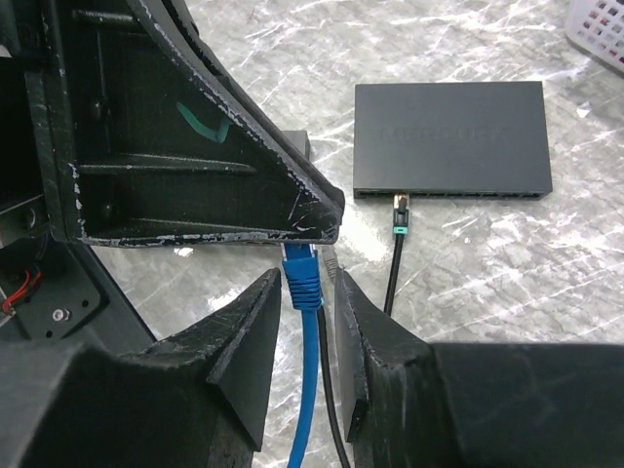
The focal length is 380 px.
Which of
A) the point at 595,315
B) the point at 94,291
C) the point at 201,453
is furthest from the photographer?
the point at 94,291

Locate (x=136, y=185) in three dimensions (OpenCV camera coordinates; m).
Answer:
(-0.058, -0.015, 0.122)

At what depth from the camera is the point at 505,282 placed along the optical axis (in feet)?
1.026

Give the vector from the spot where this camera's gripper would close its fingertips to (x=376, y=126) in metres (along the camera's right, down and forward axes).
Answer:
(0.055, -0.109, 0.180)

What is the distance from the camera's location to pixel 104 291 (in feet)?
1.130

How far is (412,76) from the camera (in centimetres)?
36.5

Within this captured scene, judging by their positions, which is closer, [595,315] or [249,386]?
[249,386]

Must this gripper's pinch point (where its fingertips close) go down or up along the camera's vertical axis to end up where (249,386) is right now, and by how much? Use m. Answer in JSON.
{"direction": "down", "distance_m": 0.018}

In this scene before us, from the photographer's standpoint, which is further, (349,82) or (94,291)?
(349,82)

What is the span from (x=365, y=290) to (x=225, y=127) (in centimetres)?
23.1

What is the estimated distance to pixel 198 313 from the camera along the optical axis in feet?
1.094

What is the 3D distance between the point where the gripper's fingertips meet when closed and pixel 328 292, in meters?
0.181

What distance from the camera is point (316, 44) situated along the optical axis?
385mm

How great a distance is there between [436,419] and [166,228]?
4.41 inches

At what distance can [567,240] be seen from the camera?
315mm

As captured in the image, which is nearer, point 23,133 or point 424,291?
point 23,133

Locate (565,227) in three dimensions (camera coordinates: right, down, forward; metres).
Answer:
(0.206, -0.004, 0.318)

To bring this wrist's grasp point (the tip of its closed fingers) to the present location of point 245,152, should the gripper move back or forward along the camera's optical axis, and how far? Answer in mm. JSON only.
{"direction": "back", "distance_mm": 28}

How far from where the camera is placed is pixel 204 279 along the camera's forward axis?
34.0cm

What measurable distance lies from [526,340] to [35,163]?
1.079ft

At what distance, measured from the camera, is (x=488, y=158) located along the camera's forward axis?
1.025 ft

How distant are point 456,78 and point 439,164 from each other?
10.4 centimetres

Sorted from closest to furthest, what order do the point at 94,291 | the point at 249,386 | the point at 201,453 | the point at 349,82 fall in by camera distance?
the point at 201,453 < the point at 249,386 < the point at 94,291 < the point at 349,82

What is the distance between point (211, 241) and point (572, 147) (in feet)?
1.114

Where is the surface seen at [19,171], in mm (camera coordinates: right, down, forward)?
(-86, -17, 108)

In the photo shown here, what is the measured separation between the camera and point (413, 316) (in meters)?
0.314

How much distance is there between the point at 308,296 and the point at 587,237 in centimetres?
28.1
